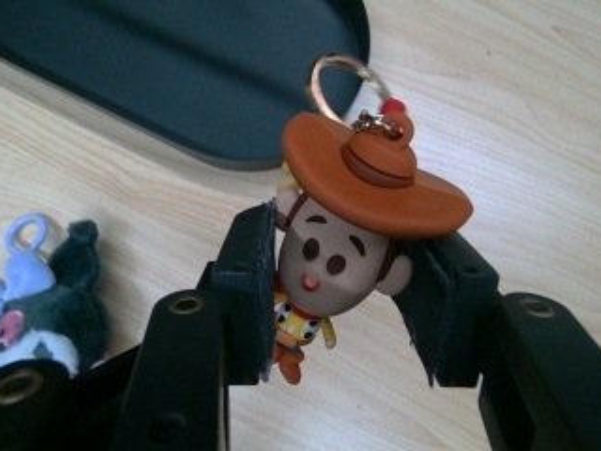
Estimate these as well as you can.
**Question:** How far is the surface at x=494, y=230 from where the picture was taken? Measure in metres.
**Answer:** 0.271 m.

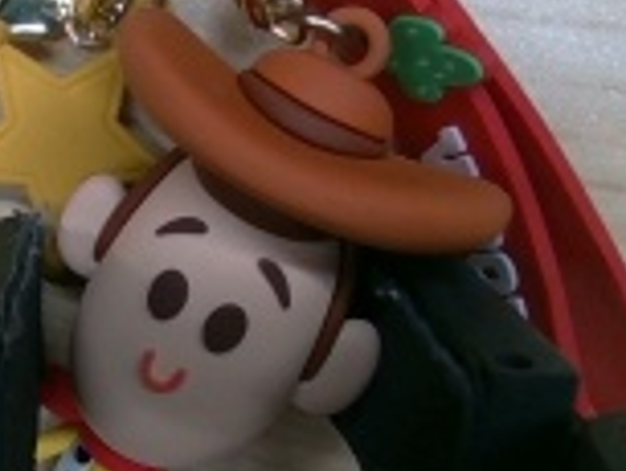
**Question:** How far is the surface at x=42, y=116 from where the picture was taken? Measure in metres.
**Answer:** 0.097 m.

